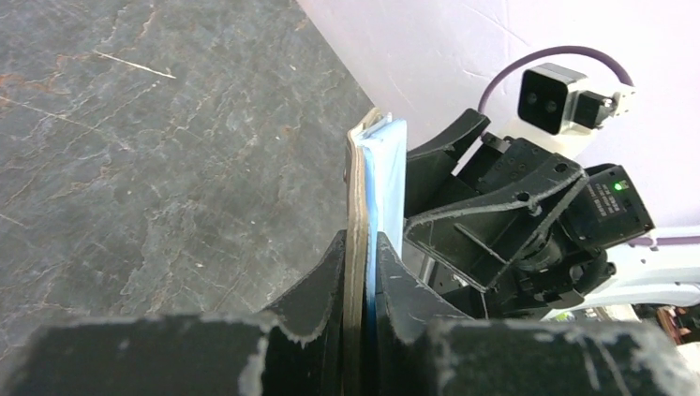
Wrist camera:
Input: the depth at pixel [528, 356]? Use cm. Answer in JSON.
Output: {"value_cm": 3.1}
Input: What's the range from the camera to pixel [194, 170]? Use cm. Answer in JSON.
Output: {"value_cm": 36.0}
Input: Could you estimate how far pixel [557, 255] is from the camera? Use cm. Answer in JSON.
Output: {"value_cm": 34.5}
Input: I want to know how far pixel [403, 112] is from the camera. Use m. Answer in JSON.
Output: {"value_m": 0.738}
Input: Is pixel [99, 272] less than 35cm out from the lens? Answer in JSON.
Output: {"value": true}
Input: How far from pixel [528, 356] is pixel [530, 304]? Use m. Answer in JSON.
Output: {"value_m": 0.442}
